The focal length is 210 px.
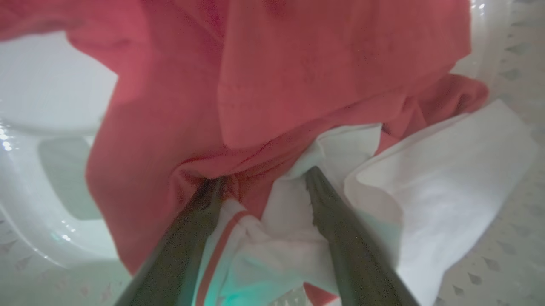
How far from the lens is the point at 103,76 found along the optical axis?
88mm

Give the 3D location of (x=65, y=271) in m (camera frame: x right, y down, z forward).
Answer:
(-0.117, 0.071, 0.111)

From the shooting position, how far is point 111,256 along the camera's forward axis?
12.5 cm

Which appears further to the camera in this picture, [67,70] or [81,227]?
[81,227]

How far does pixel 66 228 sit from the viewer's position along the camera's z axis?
0.11 m

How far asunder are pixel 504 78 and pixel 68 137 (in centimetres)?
24.6

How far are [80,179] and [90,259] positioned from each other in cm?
5.4

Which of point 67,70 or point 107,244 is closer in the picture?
point 67,70

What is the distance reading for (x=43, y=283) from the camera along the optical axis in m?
0.10

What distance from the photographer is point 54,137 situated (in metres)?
0.09

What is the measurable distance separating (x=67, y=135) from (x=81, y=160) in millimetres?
13

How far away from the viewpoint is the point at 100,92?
3.52 inches

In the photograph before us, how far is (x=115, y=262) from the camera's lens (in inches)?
4.91

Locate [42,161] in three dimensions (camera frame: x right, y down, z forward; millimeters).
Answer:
(-111, 7, 96)

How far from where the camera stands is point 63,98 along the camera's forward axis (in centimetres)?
8.7

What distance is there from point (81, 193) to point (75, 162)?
1.9 centimetres

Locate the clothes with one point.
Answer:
[297,77]
